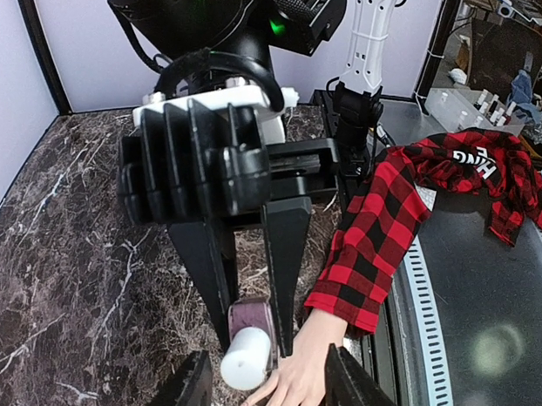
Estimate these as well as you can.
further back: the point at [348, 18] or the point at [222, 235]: point at [348, 18]
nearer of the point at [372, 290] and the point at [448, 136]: point at [372, 290]
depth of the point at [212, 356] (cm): 34
